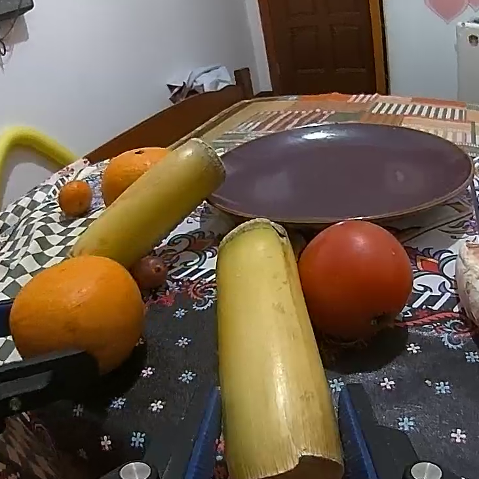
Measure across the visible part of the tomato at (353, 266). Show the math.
Real span ≈ 4.9 cm
Endpoints: (342, 222), (371, 336)
Apparent span = √((371 - 342)² + (336 - 222)²) = 118 px
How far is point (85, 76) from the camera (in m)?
1.360
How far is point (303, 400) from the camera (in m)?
0.108
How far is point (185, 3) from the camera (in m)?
1.792
